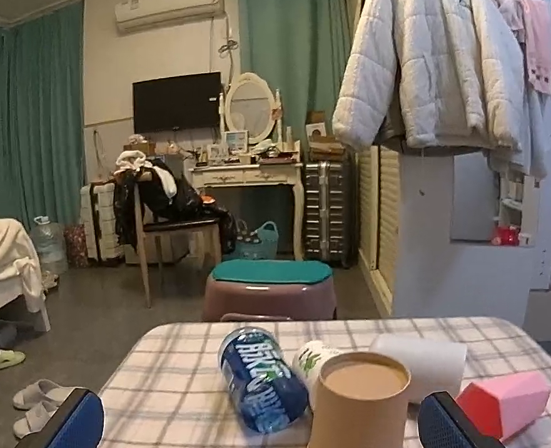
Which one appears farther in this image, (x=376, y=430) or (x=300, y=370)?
(x=300, y=370)

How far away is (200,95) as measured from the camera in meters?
2.854

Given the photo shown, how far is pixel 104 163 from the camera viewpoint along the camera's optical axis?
3.096m

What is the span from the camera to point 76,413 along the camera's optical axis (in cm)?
8.2

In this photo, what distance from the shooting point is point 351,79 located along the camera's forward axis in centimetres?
107.5

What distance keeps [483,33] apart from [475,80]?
0.187 metres

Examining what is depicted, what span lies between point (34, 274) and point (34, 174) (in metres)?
2.190

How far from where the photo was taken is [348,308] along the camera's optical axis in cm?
192.3

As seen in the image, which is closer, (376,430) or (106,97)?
(376,430)

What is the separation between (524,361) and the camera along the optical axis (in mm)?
411

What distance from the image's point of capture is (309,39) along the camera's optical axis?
270.2 cm

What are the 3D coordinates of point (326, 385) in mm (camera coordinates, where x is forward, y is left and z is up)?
(264, -38, -118)

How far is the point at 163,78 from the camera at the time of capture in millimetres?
2860

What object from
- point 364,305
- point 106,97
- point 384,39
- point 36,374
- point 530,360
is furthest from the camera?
point 106,97

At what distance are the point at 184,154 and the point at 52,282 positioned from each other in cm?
137.4

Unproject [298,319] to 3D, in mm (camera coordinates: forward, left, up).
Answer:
(892, -54, -225)

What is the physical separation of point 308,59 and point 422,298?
2065 millimetres

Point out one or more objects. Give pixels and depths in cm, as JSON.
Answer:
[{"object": "purple stool", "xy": [271, 288], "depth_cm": 90.1}, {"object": "brown paper cup", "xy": [359, 419], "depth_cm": 24.7}, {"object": "blue printed can", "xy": [265, 378], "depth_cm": 31.6}]
